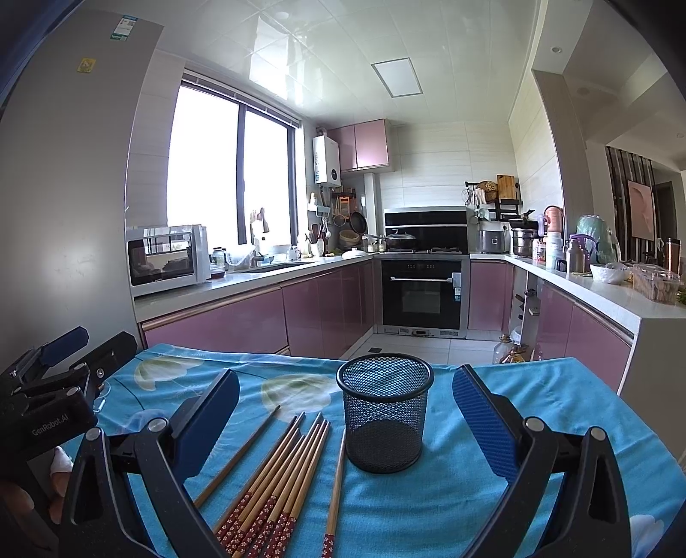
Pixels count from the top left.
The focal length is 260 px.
**I want to know how far the chopsticks @ x=279, y=477 is from the camera.**
around 0.21 m

**What's the z-distance of point x=294, y=480 from the camera?**
around 0.21 m

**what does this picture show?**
a kitchen seen over a table with a blue cloth, where some wooden chopsticks lie next to a black mesh cup between gripper jaws.

**Say how far the black oven @ x=422, y=294 is from the chopsticks @ x=279, y=477.**
around 2.33 m

**From where this photo was taken, how far away is point x=407, y=216?**
around 2.71 m

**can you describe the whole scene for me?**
a table covered in a blue patterned cloth holds a bunch of chopsticks and an empty black mesh holder, with dark gripper jaws reaching in from both sides. behind it is a u-shaped kitchen with pinkish-purple cabinets, white counters and a built-in oven. a bright window is on the left above a counter with a microwave, and the right counter is crowded with kitchen stuff.

